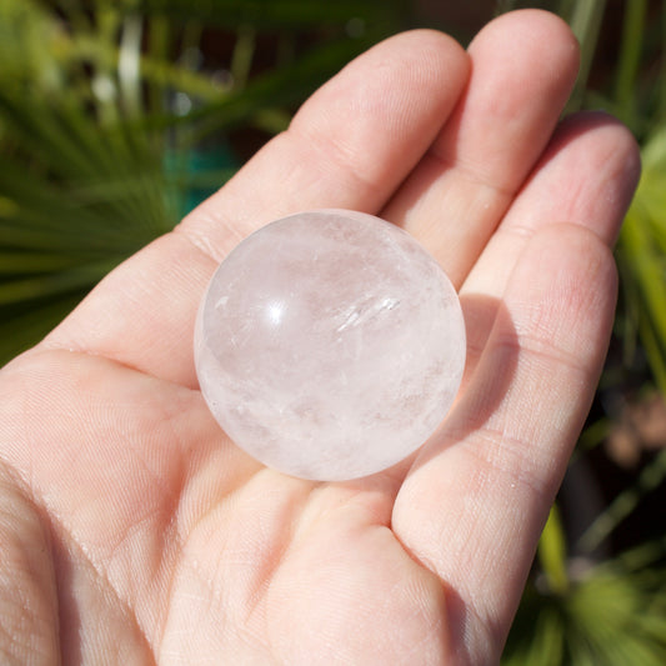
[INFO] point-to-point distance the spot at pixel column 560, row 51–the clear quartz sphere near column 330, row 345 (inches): 3
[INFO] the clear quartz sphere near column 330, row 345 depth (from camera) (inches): 6
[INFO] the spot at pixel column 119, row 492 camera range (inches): 6
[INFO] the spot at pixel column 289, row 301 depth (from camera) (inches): 6
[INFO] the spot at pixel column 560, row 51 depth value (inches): 7
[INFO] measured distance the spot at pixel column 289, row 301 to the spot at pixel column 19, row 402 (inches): 2
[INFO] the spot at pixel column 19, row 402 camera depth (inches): 7
